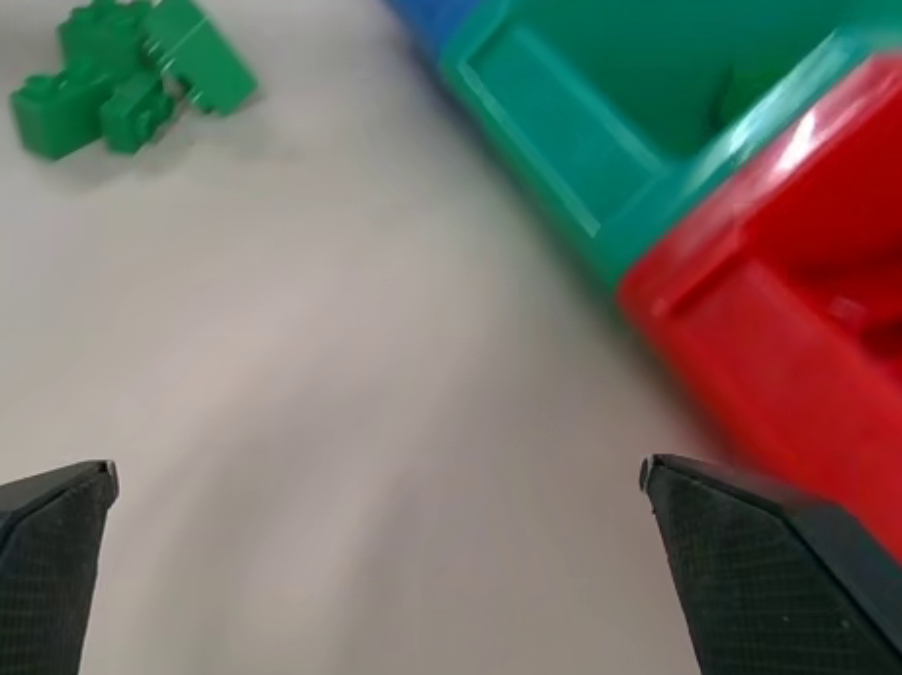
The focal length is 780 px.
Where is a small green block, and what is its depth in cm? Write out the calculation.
Position in the image: (190, 49)
Edge pixels: (173, 75), (221, 35)
Size in the image = sqrt((221 - 173)**2 + (75 - 35)**2) = 62 px
Real size ~ 2.2 cm
Depth = focal length * real size / size in the image = 780 * 2.2 / 62 = 27.7 cm
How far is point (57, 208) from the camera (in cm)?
24.0
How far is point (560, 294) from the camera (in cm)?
21.8
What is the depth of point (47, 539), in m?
0.080
